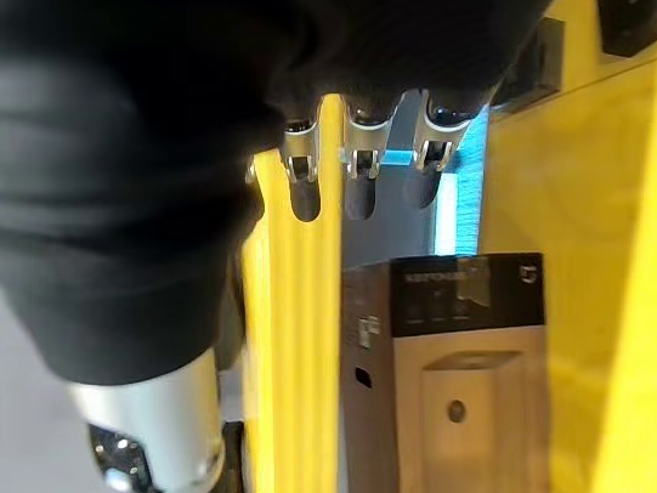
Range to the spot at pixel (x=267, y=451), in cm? I'd say 26.1 cm.
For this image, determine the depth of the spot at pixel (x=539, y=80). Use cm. The spot at pixel (x=539, y=80) sits about 53.2 cm away.
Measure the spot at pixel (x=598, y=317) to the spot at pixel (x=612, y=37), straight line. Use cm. Close to 33.1 cm.
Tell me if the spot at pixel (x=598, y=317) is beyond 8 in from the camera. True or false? True.
